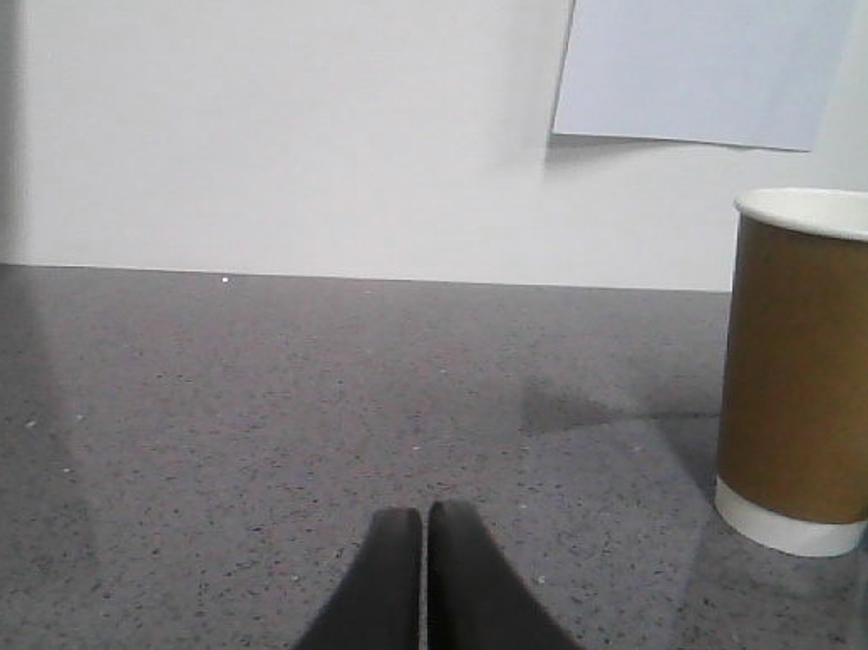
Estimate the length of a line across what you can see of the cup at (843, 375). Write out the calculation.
Physical size: about 14.3 cm
Opposite edges: (831, 555), (857, 193)
Size in the image = sqrt((857 - 831)^2 + (555 - 193)^2) = 363 px
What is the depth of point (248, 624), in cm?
26.3
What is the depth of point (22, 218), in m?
0.62
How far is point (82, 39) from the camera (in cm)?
58.1
